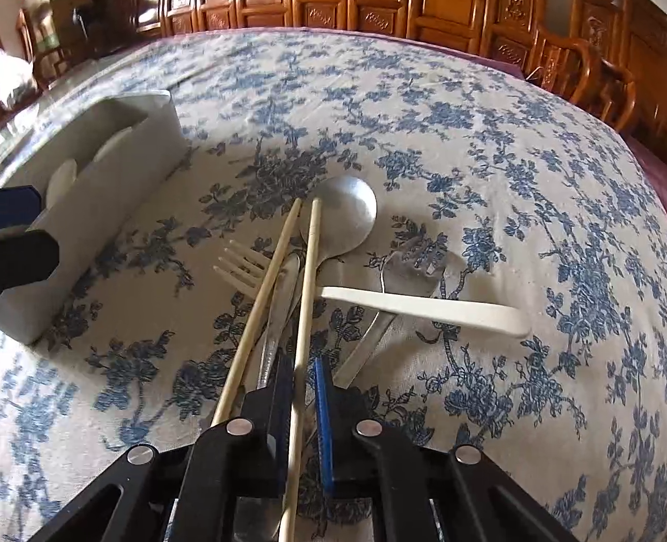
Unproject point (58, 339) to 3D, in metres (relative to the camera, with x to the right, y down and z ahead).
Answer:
(-0.162, 0.039, 0.133)

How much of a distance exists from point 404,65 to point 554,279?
14.03 inches

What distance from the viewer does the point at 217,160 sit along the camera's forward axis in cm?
22.4

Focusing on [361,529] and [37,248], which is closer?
[37,248]

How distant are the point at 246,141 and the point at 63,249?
163mm

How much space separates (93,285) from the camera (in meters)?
0.156

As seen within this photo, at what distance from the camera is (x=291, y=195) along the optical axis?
0.200 m

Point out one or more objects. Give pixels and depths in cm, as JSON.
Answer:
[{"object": "metal fork", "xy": [414, 265], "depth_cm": 16.2}, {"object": "white handle", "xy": [435, 311], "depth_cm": 12.9}, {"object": "metal spoon", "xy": [347, 218], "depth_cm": 17.6}, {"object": "white plastic fork", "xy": [243, 265], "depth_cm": 16.7}]

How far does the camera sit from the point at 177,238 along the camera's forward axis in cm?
17.8

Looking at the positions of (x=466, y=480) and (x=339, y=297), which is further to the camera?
(x=339, y=297)

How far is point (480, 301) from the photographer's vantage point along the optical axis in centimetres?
15.9

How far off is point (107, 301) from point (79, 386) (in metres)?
0.053

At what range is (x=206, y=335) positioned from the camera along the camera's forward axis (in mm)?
143

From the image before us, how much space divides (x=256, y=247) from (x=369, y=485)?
5.45 inches

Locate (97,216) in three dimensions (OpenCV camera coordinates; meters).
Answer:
(-0.147, -0.037, 0.158)

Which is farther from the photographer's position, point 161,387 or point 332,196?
point 332,196

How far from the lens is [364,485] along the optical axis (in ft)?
0.208

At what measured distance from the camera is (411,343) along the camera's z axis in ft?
0.475
